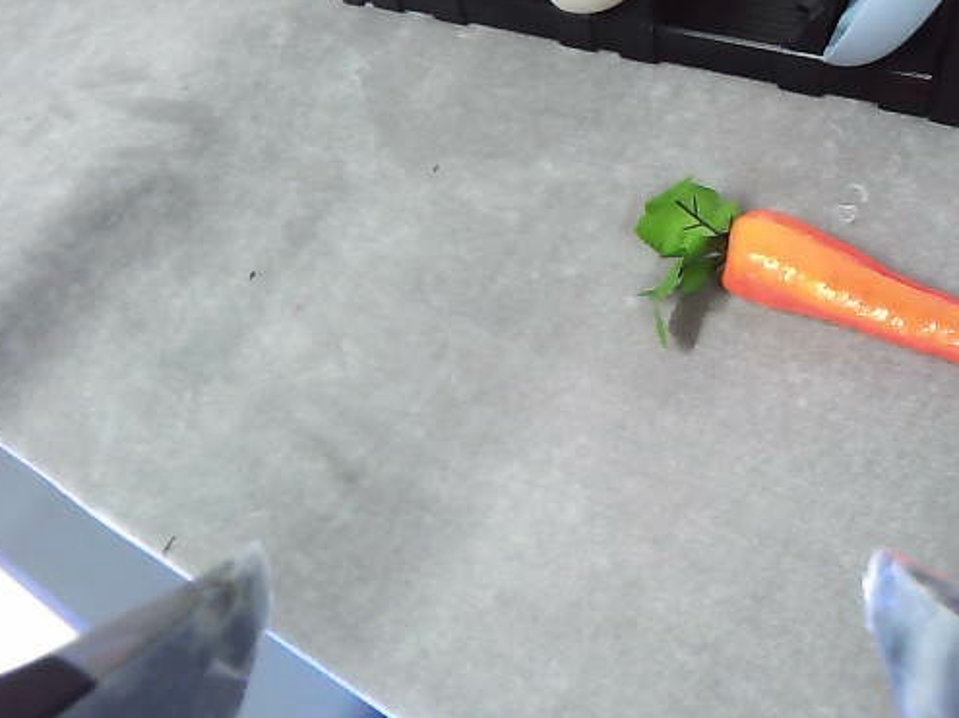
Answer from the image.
If I push the carrot at column 777, row 260 from its right side, will it move away from the centre or toward the centre of the photo? toward the centre
If this photo were printed on thin paper and viewed from the printed side, on which side would the carrot at column 777, row 260 be: right or left? right
